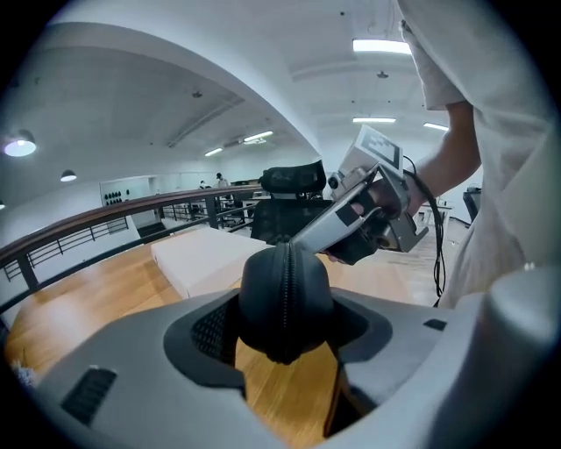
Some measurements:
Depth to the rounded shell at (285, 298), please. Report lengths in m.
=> Approx. 0.079 m
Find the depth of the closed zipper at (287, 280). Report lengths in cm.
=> Approx. 8.7 cm
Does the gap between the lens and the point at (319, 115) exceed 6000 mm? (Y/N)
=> N
